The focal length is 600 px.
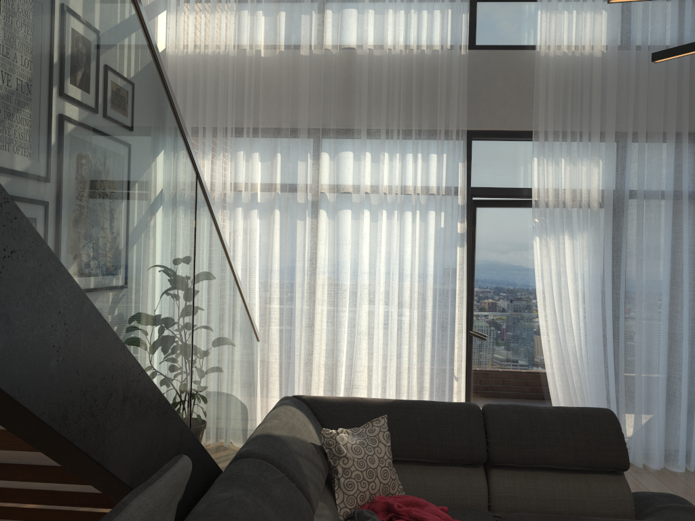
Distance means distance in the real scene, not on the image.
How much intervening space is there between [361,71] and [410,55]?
0.42 meters

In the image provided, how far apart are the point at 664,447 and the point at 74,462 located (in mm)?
4307

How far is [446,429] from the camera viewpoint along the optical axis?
9.42ft

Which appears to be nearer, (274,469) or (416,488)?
(274,469)

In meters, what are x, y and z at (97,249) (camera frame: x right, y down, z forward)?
(-0.57, -0.03, 1.37)

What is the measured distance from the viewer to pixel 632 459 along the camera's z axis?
445cm

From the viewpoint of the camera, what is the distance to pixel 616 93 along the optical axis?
443cm

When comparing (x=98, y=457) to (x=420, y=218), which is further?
(x=420, y=218)

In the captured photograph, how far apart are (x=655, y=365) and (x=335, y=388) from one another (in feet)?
7.65

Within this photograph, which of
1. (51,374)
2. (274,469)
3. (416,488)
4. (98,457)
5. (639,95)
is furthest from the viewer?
(639,95)

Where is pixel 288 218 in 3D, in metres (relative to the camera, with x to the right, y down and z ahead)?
(-0.46, -0.33, 4.63)

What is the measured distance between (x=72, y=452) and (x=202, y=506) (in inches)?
22.7

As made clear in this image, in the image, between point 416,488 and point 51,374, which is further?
point 416,488

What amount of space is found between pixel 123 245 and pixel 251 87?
328cm

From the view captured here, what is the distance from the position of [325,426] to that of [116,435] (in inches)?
63.8

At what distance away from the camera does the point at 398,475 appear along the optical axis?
9.21 feet

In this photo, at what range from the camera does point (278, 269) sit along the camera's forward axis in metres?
4.65

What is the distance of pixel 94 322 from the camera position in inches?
50.4

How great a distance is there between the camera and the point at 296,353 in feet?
14.8

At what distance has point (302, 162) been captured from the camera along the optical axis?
4514mm

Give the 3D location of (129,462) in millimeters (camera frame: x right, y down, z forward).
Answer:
(-534, 497, 1478)

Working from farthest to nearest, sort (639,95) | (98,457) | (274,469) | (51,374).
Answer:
(639,95), (274,469), (98,457), (51,374)

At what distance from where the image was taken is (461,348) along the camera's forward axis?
4437 mm
